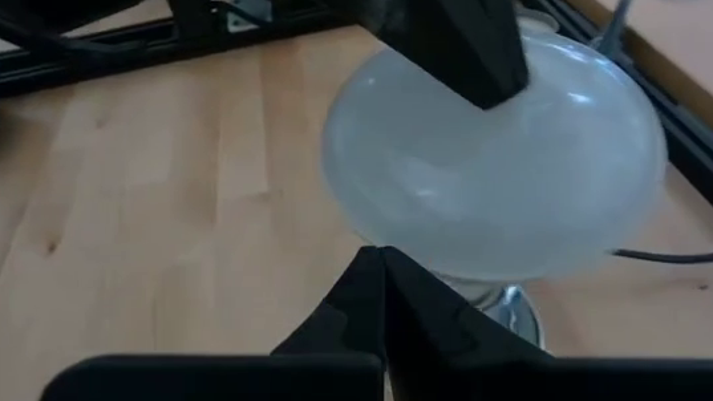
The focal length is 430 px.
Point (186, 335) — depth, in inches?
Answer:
10.8 in
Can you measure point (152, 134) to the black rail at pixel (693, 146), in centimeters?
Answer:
44.0 cm
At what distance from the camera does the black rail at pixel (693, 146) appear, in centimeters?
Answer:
30.9 cm
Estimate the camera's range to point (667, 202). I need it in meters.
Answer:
0.302 m
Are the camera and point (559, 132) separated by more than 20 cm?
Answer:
no
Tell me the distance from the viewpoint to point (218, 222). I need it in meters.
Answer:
0.328 m
